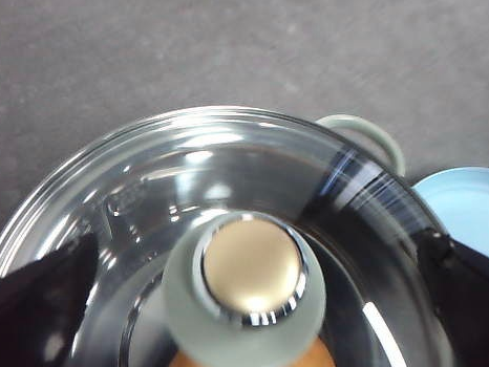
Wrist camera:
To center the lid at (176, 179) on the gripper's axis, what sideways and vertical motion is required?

left: 5.2 cm and down: 4.8 cm

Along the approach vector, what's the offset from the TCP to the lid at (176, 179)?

~15.3 cm

